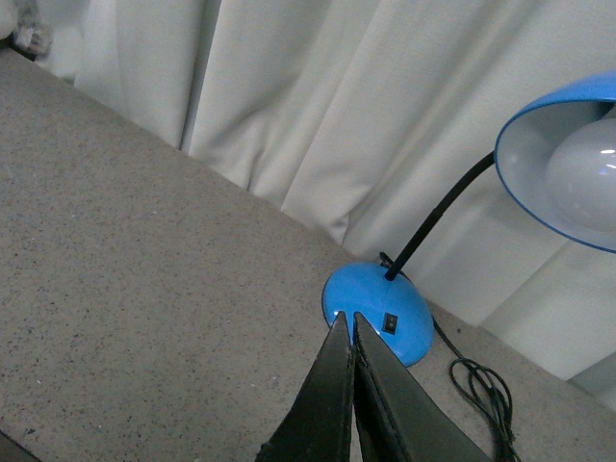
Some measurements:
Is pixel (439, 349) nearer the camera than pixel (370, 386) is?
Options: Yes | No

No

For this image, determine the depth of pixel (279, 354).
Options: 38 centimetres | 21 centimetres

38 centimetres

Which is closer to the camera if you compare pixel (352, 93) and pixel (404, 198)?
Options: pixel (404, 198) | pixel (352, 93)

pixel (352, 93)

Say which is nearer to the lens: pixel (217, 77) or pixel (529, 155).
Options: pixel (217, 77) | pixel (529, 155)

pixel (529, 155)

Report the point-to-point distance between pixel (370, 386) and pixel (439, 349).
Options: 41 centimetres | 26 centimetres | 16 centimetres

41 centimetres

